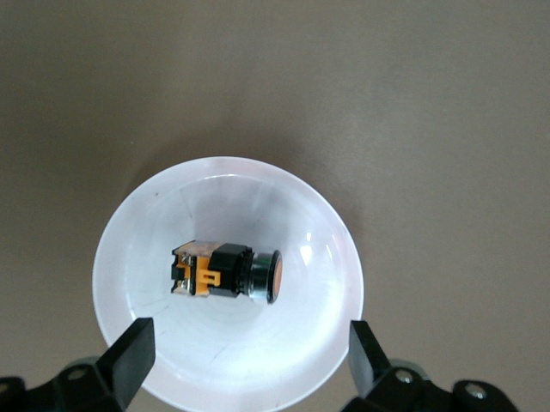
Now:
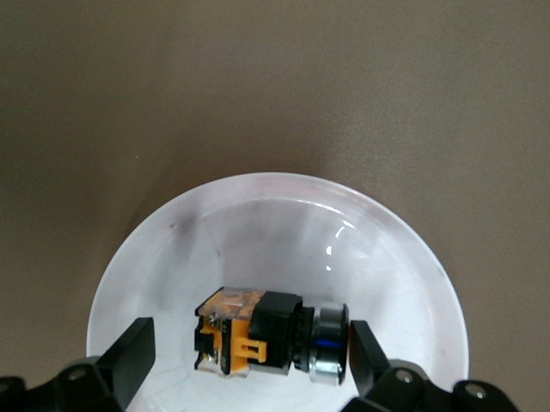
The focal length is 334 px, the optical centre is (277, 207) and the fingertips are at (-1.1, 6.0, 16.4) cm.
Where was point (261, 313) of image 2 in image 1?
[217, 254]
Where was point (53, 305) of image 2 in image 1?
[67, 251]
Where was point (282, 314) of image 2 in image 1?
[232, 255]
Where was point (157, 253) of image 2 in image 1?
[145, 214]
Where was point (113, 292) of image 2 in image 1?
[112, 241]
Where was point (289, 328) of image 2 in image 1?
[236, 264]
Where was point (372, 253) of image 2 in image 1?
[303, 218]
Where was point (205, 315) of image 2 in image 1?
[179, 254]
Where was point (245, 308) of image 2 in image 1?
[207, 251]
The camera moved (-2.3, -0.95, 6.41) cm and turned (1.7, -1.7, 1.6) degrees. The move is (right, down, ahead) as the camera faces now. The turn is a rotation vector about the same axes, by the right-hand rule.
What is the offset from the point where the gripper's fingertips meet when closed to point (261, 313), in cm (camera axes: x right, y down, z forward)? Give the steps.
Same point in image 1: (217, 254)
Lens distortion: small
Corrected for the turn = (217, 254) rotated by (-1.7, 1.7, -1.6) degrees = (228, 265)
Shift in y = 265 - 313 = -48 px
Pixels from centre = 265 - 207 = 58 px
Depth = (focal length * move down - pixels from centre * move ahead) / shift = (334 * (-0.95) - 58 * 6.41) / (-48) = (-317.3 - 371.78) / (-48) = -689.08 / (-48) = 14.4 cm
Right of the camera = (x - centre x) * depth / focal length = (261 - 277) * 14.4 / 334 = -0.7 cm
Down from the camera = (y - centre y) * depth / focal length = (313 - 207) * 14.4 / 334 = 4.6 cm
From the fingertips = (right, down, depth) - fingertips = (-0.7, 4.6, 14.4) - (-1.1, 6.0, 16.4) = (0.4, -1.4, -2.0) cm
Is that point where the fingertips would close? maybe
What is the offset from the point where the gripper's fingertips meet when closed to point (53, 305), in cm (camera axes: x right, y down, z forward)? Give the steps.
Same point in image 1: (67, 251)
Lens distortion: small
Corrected for the turn = (67, 251) rotated by (-1.7, 1.7, -1.6) degrees = (81, 266)
Shift in y = 266 - 305 = -39 px
Pixels from centre = 266 - 207 = 59 px
Depth = (focal length * move down - pixels from centre * move ahead) / shift = (334 * (-0.95) - 59 * 6.41) / (-39) = (-317.3 - 378.19) / (-39) = -695.49 / (-39) = 17.8 cm
Right of the camera ≈ -12.1 cm
Down from the camera ≈ 5.3 cm
From the fingertips = (right, down, depth) - fingertips = (-12.1, 5.3, 17.8) - (-1.1, 6.0, 16.4) = (-11.0, -0.7, 1.4) cm
Is that point where the fingertips would close? no
